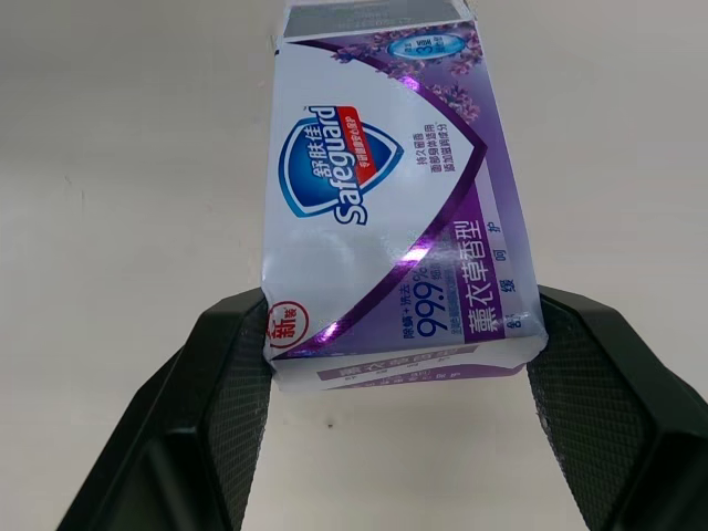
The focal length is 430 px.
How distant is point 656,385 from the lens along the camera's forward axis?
2.41 inches

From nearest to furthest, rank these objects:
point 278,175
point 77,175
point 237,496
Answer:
point 237,496 → point 278,175 → point 77,175

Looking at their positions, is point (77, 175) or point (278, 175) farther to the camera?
point (77, 175)

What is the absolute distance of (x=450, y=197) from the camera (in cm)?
9.3

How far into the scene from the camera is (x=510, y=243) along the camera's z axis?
8.7 centimetres

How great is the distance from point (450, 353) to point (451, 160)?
0.143 feet

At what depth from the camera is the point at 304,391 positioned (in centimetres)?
9.5

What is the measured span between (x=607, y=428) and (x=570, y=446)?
1.4 cm

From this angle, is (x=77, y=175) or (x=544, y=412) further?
(x=77, y=175)

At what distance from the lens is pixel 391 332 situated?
0.265 ft

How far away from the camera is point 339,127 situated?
0.340ft

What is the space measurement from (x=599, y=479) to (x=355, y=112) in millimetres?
90

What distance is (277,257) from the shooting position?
0.089m

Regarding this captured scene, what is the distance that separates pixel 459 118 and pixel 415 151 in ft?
0.049

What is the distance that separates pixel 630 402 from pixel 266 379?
0.062 meters

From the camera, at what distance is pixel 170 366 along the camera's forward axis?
2.62 inches

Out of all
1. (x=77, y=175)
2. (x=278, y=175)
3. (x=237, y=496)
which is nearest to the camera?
(x=237, y=496)

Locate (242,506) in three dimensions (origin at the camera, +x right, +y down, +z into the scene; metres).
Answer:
(-0.020, 0.041, 0.073)

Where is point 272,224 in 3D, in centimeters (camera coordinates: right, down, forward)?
(-1.8, -0.9, 9.3)

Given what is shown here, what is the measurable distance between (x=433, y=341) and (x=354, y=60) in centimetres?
7.7

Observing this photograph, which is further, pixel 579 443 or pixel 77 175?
pixel 77 175

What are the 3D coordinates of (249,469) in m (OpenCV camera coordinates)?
(-0.019, 0.036, 0.076)

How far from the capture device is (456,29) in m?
0.117
